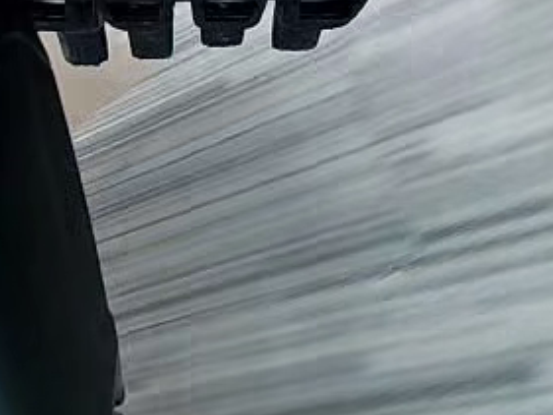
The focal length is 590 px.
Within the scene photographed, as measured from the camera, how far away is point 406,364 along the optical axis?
0.58 m

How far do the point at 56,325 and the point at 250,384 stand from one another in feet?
1.95

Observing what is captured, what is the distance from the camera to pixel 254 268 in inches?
25.48

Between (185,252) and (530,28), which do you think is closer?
(530,28)

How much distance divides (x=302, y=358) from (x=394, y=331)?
99mm

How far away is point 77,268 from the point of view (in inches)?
2.90

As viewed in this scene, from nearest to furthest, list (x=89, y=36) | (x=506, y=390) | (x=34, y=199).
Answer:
1. (x=34, y=199)
2. (x=89, y=36)
3. (x=506, y=390)

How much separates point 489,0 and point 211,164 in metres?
0.33

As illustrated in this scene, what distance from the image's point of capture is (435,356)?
572 millimetres

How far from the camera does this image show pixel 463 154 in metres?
0.58

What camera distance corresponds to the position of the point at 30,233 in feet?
0.21

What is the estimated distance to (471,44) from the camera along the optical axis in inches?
22.93

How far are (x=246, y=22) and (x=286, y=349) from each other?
535 mm

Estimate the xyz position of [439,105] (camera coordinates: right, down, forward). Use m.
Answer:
(0.154, -0.099, 0.588)

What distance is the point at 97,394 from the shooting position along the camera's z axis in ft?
0.26

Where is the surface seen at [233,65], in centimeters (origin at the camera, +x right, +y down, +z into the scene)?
(-5.1, -16.5, 67.9)

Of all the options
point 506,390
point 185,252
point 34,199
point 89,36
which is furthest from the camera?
point 185,252

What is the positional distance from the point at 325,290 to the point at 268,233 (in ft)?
0.28

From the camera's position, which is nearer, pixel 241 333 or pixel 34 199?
pixel 34 199

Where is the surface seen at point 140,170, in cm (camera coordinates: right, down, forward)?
(-16.8, -4.7, 71.3)

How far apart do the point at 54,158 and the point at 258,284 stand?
0.58 metres

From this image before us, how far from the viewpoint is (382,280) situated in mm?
594

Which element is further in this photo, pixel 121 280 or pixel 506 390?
pixel 121 280
